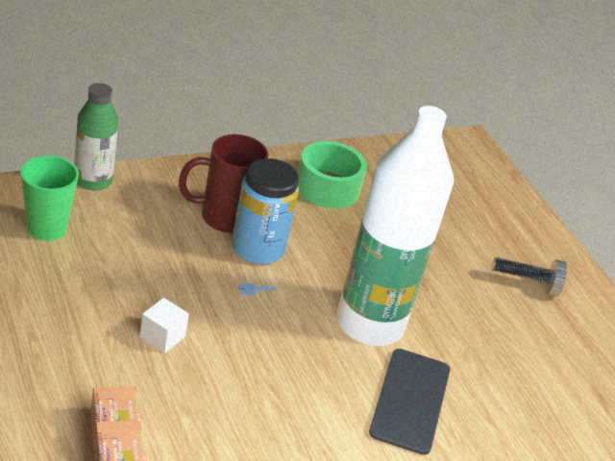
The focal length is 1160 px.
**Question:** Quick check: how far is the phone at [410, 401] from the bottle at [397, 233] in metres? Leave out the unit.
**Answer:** 0.20

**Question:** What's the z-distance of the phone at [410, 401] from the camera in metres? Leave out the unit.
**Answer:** 1.33

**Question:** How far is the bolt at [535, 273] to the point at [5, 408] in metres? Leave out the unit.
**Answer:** 0.70

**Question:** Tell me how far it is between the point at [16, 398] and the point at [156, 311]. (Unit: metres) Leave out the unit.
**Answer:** 0.18

